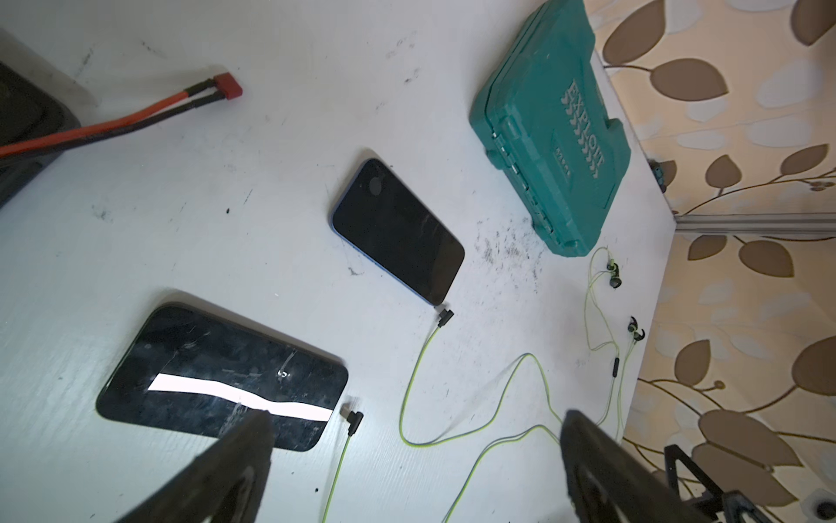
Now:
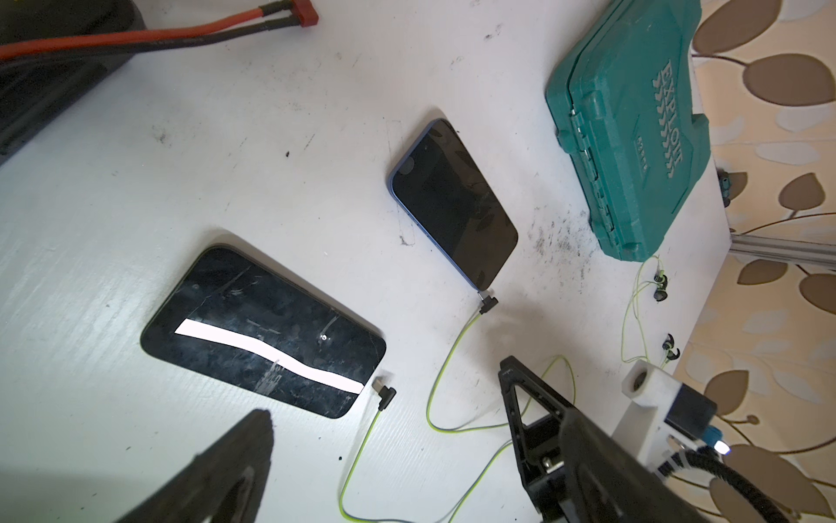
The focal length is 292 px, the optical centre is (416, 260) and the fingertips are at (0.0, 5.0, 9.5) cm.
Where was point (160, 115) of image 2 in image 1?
[98, 195]
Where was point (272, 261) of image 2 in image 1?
[223, 310]
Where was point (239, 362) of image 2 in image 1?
[200, 412]
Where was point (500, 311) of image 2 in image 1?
[459, 321]
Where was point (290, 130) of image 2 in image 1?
[228, 189]
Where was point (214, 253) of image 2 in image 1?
[163, 312]
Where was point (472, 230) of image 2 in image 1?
[418, 252]
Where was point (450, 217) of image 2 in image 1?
[395, 244]
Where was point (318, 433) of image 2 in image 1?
[291, 468]
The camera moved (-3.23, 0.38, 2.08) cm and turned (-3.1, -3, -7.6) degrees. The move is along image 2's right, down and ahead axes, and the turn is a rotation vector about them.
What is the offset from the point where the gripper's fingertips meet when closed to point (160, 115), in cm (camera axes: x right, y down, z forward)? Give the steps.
Same point in image 1: (98, 195)
Lens distortion: small, but non-square pixels can throw off triangulation
Depth ≈ 15.2 cm
Right of the camera ≈ -13.4 cm
Down from the camera ≈ -7.1 cm
Offset = (right, down, depth) − fingertips = (-13.4, -7.1, 15.2) − (0.0, 5.0, 9.5) = (-13.4, -12.1, 5.7) cm
If I closed now, would that point be between the fingertips? no
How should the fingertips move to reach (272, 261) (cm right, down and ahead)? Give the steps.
Same point in image 1: (223, 310)
Lens distortion: small
Without the rotation = (223, 310) rotated by (3.1, 3, 7.6) degrees = (242, 269)
Parallax in x = 242 − 272 = -30 px
Pixels from centre = 242 − 416 = -174 px
Depth = (focal length × move right − pixels from centre × move ahead) ÷ parallax = (292 × (-3.23) − (-174) × 2.08) ÷ (-30) = (-943.16 − (-361.92)) ÷ (-30) = -581.24 ÷ (-30) = 19.4 cm
Right of the camera = (x − centre x) × depth ÷ focal length = (272 − 416) × 19.4 ÷ 292 = -9.6 cm
Down from the camera = (y − centre y) × depth ÷ focal length = (261 − 260) × 19.4 ÷ 292 = 0.1 cm
Offset = (right, down, depth) − fingertips = (-9.6, 0.1, 19.4) − (0.0, 5.0, 9.5) = (-9.6, -4.9, 9.9) cm
If I closed now, would that point be between the fingertips? no
